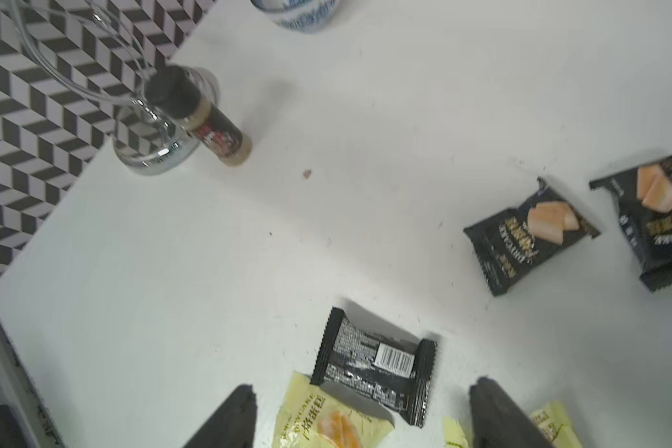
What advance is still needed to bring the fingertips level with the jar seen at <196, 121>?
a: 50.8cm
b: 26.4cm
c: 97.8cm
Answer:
b
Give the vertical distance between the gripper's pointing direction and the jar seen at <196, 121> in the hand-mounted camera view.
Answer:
up 1.3cm
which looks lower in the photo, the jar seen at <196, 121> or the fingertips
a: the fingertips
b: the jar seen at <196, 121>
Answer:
a
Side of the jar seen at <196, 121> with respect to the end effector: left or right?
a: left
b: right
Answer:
a
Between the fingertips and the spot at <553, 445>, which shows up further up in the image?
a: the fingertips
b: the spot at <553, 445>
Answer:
a
